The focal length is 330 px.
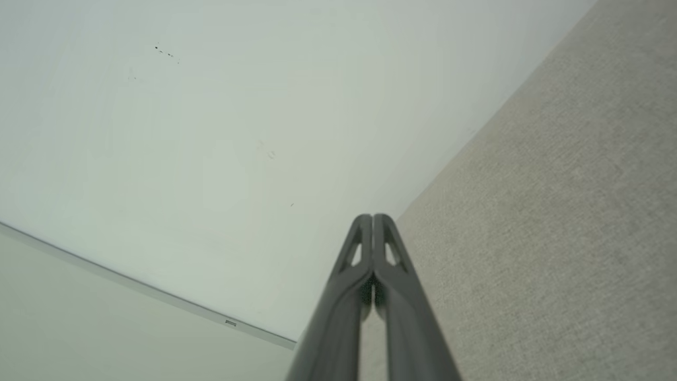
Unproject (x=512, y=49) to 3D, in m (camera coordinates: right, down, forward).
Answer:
(0.281, -0.229, 0.506)

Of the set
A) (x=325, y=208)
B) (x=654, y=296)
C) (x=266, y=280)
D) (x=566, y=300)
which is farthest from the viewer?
(x=266, y=280)

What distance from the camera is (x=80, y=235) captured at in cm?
99.9

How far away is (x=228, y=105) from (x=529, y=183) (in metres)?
0.577

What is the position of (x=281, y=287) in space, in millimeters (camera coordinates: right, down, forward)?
(-171, 291, 980)

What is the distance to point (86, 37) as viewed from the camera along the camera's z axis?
2.099 feet

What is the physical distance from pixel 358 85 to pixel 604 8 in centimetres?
37.5

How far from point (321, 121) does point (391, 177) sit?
0.185 metres

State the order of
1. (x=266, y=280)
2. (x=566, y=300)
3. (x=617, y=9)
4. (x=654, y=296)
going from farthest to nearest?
1. (x=266, y=280)
2. (x=617, y=9)
3. (x=566, y=300)
4. (x=654, y=296)

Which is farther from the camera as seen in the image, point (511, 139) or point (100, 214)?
point (100, 214)

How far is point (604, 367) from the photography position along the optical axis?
0.146 metres

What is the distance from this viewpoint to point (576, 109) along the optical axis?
253 millimetres

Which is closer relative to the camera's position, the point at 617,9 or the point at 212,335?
the point at 617,9

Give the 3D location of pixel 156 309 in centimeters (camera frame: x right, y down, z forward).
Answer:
(-60.4, 39.7, 111.1)

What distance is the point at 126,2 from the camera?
593 millimetres

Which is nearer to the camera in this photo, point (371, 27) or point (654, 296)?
point (654, 296)

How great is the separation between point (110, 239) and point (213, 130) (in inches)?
21.87

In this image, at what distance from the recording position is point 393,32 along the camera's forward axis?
53.2 cm

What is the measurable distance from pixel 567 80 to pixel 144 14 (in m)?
0.664

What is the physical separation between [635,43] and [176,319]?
130.5cm

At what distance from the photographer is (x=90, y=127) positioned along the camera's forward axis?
29.95 inches

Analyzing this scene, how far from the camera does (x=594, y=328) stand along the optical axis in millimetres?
158

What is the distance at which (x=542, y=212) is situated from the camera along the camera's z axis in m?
0.232
